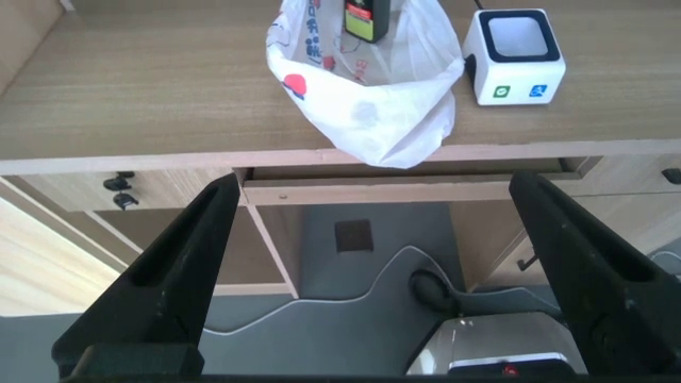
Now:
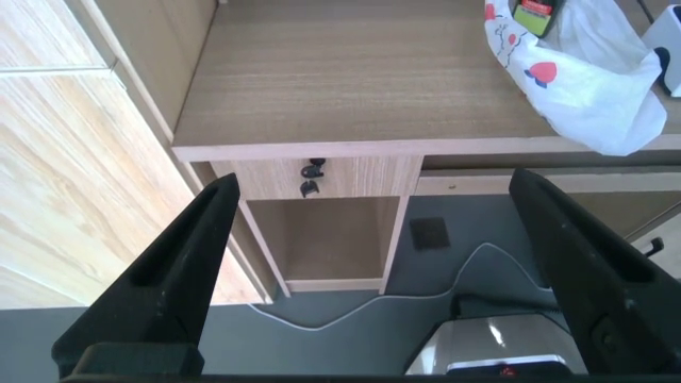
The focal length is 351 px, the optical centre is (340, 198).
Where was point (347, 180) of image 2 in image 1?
[171, 191]
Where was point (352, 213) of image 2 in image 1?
hidden
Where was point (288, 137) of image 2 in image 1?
[75, 151]
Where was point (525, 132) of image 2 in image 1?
[316, 143]
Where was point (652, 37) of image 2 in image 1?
[469, 44]
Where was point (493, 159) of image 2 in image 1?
[320, 168]
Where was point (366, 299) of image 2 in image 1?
[280, 303]
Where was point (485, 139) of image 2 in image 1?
[272, 152]
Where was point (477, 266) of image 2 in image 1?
[397, 269]
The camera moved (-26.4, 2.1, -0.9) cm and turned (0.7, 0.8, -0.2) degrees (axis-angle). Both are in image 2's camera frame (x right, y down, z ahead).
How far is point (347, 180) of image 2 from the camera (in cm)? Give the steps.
Match in image 1: (171, 191)
Lens distortion: small
Without the rotation = (171, 191) rotated by (-0.7, -0.8, 0.2) degrees = (165, 195)
Disparity in x = 165 − 347 = -182 px
Pixels from centre = 165 − 340 = -175 px
Depth = (focal length × move right − pixels from centre × move ahead) ÷ disparity = (351 × (-26.4) − (-175) × (-0.9)) ÷ (-182) = (-9266.4 − 157.5) ÷ (-182) = -9423.9 ÷ (-182) = 51.8 cm
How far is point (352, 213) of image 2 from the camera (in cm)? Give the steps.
Match in image 1: hidden, so can't triangulate
Estimated depth ≈ 104.9 cm
